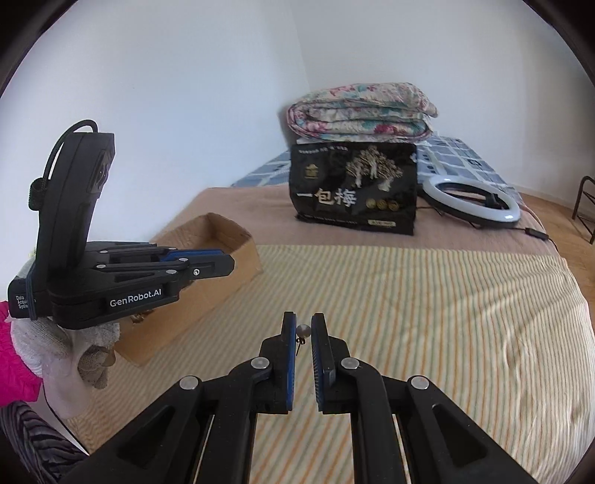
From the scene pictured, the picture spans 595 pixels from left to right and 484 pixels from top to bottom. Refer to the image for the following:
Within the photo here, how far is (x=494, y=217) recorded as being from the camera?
0.31 metres

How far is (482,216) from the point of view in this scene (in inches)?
12.44

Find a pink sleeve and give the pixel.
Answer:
[13, 357]

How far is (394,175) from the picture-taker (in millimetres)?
332

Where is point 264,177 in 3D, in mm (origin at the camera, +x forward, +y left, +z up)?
(783, 122, 291)

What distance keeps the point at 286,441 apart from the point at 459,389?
172mm

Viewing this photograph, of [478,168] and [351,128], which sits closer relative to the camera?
[478,168]

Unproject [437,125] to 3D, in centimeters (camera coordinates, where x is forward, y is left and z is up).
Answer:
(111.5, -91.4, 87.9)

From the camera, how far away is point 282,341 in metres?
0.09

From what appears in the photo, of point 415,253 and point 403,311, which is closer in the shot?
point 403,311

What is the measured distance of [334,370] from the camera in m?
0.07

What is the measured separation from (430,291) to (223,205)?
0.54m

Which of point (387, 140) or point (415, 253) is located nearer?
point (415, 253)

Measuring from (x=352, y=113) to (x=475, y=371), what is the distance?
1118 mm

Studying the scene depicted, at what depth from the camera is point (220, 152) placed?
0.74 meters

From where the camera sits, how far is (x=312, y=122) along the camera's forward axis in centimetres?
100.7

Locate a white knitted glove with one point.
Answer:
(48,338)

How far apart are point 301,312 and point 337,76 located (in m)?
1.58

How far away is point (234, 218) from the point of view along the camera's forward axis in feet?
1.71
